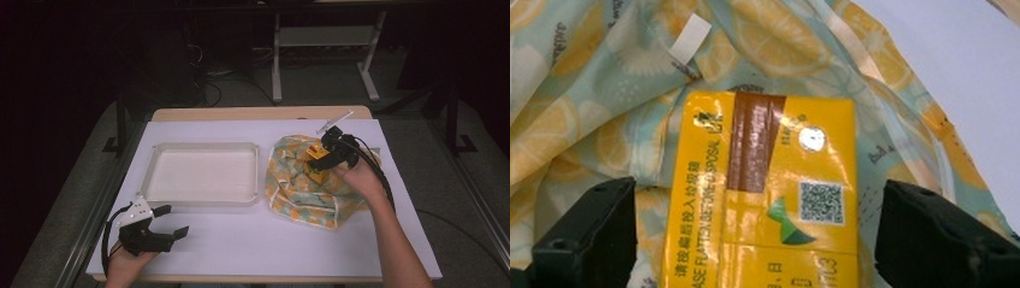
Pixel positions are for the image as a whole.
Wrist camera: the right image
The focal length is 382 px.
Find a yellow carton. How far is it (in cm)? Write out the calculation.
Location: (756, 245)
Endpoints: (666, 237), (855, 237)
Apparent span = 855 - 666 = 189 px
Actual span ≈ 3.9 cm
Distance = focal length × actual span / apparent span = 382 × 3.9 / 189 = 7.9 cm
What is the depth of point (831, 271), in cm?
7.5
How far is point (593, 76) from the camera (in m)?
0.150
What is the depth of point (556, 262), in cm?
6.5
